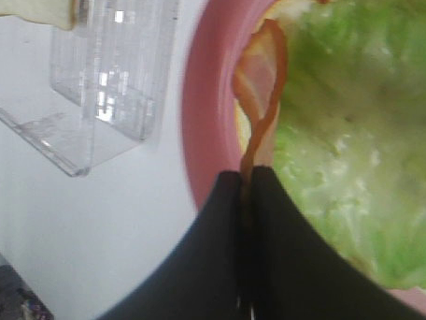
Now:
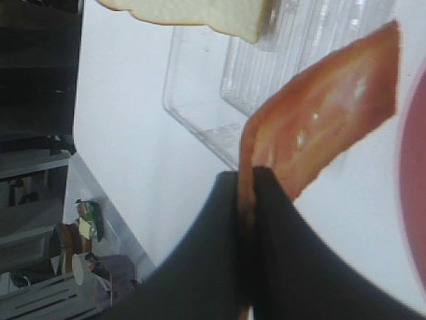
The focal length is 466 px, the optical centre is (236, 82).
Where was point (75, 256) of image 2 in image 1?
out of view
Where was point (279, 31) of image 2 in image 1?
[92, 15]
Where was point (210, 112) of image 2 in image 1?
[42, 104]
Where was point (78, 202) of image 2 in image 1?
out of view
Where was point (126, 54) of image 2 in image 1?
out of view
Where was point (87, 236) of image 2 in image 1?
out of view
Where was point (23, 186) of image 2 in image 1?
out of view
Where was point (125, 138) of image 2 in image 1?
out of view
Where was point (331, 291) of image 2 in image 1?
on the gripper
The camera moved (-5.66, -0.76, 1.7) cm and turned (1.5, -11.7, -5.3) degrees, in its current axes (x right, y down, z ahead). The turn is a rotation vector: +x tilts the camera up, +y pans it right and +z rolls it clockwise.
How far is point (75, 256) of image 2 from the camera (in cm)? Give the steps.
In image 1: out of view, so can't triangulate
Depth ≈ 111.8 cm
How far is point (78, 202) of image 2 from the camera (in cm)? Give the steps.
In image 1: out of view, so can't triangulate
Depth ≈ 128.0 cm
